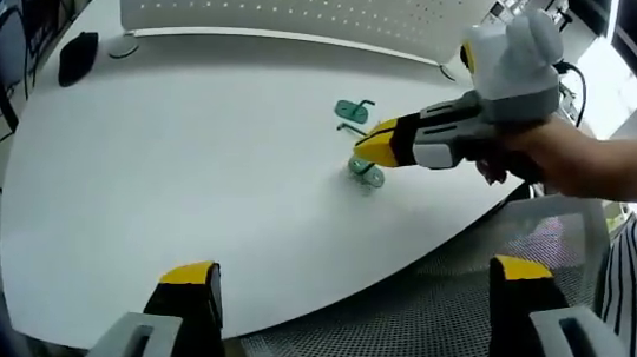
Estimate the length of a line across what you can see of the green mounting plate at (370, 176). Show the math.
Physical size ≈ 4.6 cm
Opposite edges: (348, 162), (384, 182)
Apparent size = √((384 − 348)² + (182 − 162)²) = 41 px
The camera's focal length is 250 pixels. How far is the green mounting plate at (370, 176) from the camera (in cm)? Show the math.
Depth = focal length × physical size ÷ apparent size = 250 × 4.6 ÷ 41 = 28.0 cm
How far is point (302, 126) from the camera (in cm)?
28.0
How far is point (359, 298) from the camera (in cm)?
20.0
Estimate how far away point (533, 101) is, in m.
0.135
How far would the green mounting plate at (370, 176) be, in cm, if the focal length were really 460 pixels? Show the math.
Depth = focal length × physical size ÷ apparent size = 460 × 4.6 ÷ 41 = 51.6 cm
